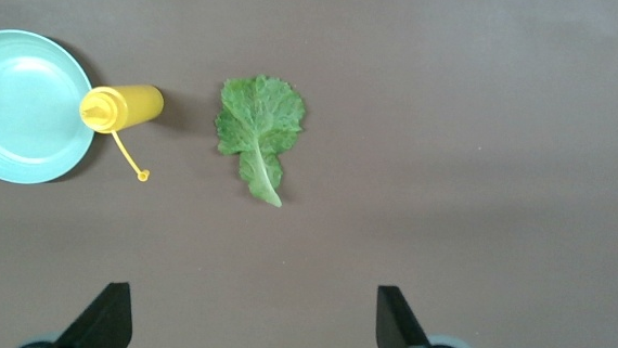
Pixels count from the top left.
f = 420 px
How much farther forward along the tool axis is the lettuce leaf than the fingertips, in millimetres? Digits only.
389
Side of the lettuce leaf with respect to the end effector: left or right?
left
